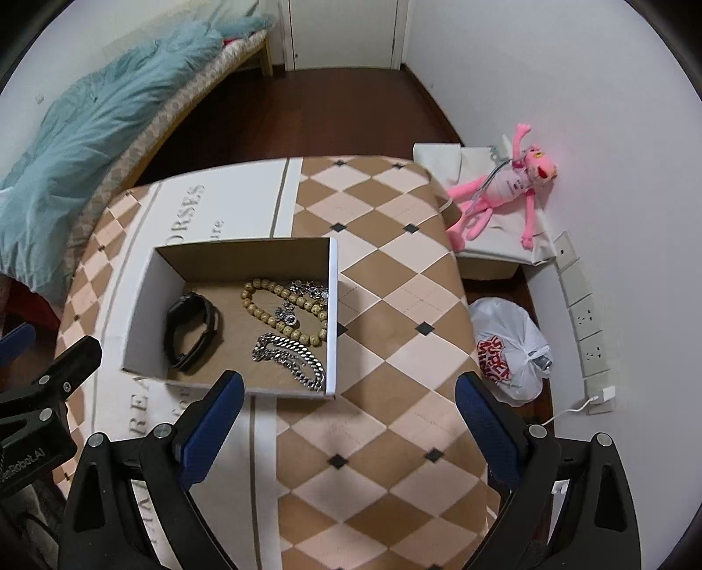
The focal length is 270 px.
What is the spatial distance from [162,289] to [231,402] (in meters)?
0.195

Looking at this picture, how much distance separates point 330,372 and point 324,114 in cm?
147.3

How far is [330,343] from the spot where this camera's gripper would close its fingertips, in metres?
0.046

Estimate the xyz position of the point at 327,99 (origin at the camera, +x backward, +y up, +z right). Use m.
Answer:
(-1.304, 1.196, -0.131)

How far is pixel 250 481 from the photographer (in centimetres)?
18.9

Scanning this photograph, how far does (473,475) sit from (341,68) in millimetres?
2489

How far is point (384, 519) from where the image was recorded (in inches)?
6.90

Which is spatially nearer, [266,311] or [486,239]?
[266,311]

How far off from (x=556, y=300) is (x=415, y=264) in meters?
0.546

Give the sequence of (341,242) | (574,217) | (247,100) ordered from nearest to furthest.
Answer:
1. (341,242)
2. (574,217)
3. (247,100)

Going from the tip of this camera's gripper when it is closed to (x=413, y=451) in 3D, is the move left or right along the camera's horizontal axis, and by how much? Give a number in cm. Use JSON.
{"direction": "right", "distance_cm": 5.5}

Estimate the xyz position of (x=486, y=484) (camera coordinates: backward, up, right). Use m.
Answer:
(-0.182, -0.173, 0.128)

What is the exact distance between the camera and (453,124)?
1.052 meters

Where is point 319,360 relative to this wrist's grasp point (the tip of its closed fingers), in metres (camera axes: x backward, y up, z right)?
(-0.107, -0.019, -0.027)

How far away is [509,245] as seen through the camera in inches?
23.81

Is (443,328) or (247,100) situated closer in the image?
(443,328)

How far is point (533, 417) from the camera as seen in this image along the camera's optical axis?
58.1 cm

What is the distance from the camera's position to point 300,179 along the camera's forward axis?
33.8 cm

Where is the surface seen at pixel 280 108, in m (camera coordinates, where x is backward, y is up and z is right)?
(-1.259, 1.110, -0.401)

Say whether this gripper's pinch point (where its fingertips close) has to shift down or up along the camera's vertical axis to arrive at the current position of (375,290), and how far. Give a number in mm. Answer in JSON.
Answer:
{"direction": "up", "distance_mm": 44}

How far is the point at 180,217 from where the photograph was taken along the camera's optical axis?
0.312 m

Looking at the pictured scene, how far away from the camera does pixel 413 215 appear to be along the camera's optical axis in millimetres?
311

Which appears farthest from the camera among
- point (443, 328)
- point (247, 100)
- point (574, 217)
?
point (247, 100)

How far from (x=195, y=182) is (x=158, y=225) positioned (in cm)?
9.0

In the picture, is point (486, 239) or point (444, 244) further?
point (486, 239)

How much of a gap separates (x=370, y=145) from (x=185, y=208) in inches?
39.59

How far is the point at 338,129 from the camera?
1.138 meters
